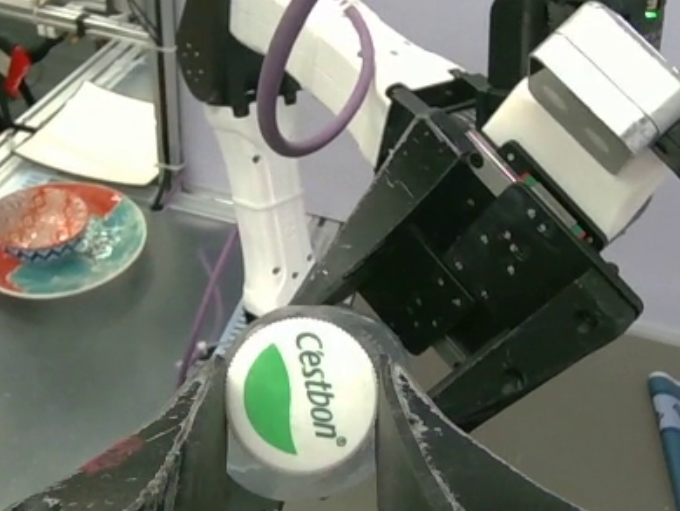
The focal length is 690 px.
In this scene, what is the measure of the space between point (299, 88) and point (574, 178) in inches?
13.82

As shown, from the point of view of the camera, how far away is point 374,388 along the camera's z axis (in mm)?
139

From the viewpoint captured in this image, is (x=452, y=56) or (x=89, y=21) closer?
(x=452, y=56)

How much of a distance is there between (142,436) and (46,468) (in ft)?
2.044

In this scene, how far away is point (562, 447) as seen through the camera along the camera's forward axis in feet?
2.389

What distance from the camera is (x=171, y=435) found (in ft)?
0.325

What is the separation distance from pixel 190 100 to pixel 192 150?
0.076m

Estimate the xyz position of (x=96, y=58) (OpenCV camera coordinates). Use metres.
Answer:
(-0.441, -0.357, 1.239)

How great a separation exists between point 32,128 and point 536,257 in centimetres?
97.9

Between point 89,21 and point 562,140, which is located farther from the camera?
point 89,21

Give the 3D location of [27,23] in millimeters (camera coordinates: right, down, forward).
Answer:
(-616, -456, 1340)

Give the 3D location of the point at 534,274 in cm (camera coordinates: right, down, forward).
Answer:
(6.7, 0.7, 23.9)

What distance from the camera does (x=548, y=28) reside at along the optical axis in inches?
11.05

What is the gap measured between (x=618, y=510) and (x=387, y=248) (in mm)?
551

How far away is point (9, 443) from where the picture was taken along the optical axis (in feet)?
2.146

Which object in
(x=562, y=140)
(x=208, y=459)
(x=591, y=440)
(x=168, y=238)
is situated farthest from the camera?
(x=168, y=238)

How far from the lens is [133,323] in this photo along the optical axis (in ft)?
2.584

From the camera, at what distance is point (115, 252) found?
836 mm

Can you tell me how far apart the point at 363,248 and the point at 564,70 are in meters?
0.090

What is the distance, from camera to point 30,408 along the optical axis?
68.7 centimetres

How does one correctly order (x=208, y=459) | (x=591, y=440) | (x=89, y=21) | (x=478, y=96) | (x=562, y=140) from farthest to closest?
(x=89, y=21) > (x=591, y=440) > (x=478, y=96) > (x=562, y=140) > (x=208, y=459)

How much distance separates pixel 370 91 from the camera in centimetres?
38.7

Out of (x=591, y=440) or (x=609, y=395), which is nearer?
(x=591, y=440)
